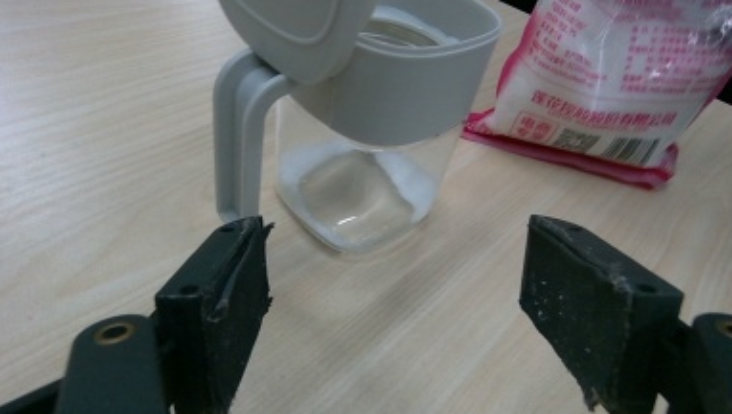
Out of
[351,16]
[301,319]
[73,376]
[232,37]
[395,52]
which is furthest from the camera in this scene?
[232,37]

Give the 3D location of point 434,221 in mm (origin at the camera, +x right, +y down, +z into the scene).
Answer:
(37, 8, 228)

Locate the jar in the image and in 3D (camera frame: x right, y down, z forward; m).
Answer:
(359, 188), at (-0.004, -0.010, 0.234)

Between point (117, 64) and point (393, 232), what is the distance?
0.739 feet

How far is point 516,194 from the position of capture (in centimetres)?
25.5

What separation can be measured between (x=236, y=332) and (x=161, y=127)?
206 millimetres

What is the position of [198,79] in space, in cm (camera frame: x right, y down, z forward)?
(-11.5, -8.8, 28.5)

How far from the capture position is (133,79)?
10.77 inches

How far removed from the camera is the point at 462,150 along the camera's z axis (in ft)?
0.912

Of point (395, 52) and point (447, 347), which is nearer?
point (395, 52)

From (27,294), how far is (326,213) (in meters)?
0.130

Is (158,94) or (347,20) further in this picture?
(158,94)

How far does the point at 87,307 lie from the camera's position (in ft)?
0.530

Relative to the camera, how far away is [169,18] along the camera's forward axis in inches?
13.47

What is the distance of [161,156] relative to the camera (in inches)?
8.96

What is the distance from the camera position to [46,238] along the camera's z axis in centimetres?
18.0

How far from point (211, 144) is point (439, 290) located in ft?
0.498

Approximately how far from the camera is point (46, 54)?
27.7 cm
